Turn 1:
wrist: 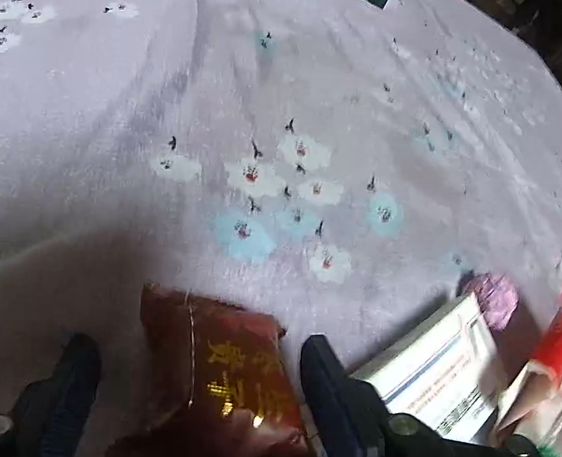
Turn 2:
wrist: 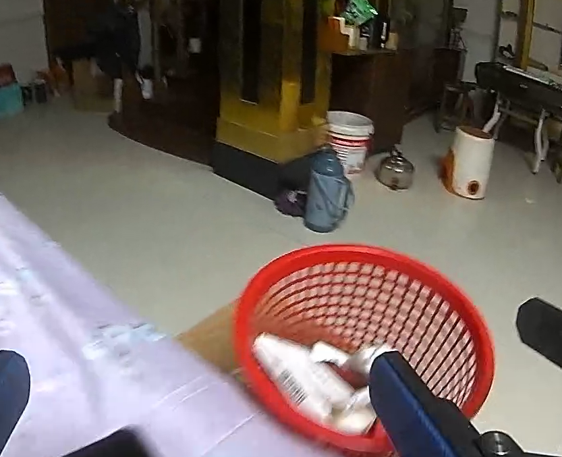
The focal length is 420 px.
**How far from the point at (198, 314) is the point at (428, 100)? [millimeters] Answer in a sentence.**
The actual distance between the point at (428, 100) and the point at (198, 314) is close to 3535 mm.

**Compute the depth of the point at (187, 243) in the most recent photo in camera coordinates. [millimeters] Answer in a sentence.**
The point at (187, 243) in the most recent photo sits 1768 mm from the camera.

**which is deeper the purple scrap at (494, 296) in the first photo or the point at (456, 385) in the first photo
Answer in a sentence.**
Between the purple scrap at (494, 296) in the first photo and the point at (456, 385) in the first photo, the greater distance from the camera belongs to the purple scrap at (494, 296) in the first photo.

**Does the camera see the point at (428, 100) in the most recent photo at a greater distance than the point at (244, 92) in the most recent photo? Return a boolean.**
True

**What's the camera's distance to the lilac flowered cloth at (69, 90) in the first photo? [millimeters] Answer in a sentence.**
The depth of the lilac flowered cloth at (69, 90) in the first photo is 162 mm.

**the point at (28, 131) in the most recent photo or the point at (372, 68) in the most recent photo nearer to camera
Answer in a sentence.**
Weighing the point at (28, 131) in the most recent photo against the point at (372, 68) in the most recent photo for camera distance, the nearer is the point at (372, 68) in the most recent photo.

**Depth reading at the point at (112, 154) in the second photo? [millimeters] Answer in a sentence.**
The distance between the camera and the point at (112, 154) in the second photo comes out to 2585 mm.

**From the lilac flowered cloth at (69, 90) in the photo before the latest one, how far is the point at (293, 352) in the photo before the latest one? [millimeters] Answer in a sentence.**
In the real scene, the lilac flowered cloth at (69, 90) in the photo before the latest one and the point at (293, 352) in the photo before the latest one are separated by 147 mm, point to point.

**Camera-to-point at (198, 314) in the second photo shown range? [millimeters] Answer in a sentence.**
The image puts the point at (198, 314) in the second photo shown at a depth of 1408 mm.

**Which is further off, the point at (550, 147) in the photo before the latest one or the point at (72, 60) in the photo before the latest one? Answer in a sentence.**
Depth comparison of the point at (550, 147) in the photo before the latest one and the point at (72, 60) in the photo before the latest one: the farther is the point at (550, 147) in the photo before the latest one.

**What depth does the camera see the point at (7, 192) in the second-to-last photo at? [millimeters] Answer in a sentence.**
From where the picture was taken, the point at (7, 192) in the second-to-last photo is about 127 mm away.

